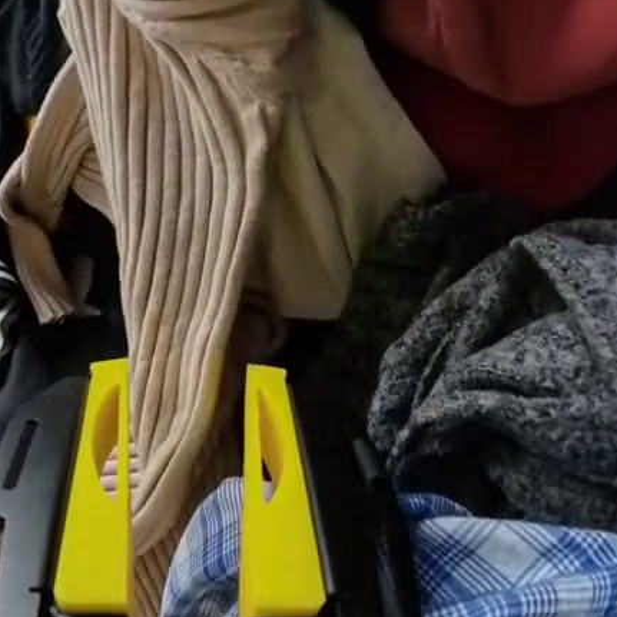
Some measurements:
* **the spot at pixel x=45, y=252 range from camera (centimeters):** 31.5
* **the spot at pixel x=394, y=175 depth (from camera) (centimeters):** 17.0
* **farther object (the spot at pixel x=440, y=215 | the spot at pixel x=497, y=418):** spot at pixel x=440, y=215
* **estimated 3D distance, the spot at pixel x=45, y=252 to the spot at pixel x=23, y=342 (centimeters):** 9.4
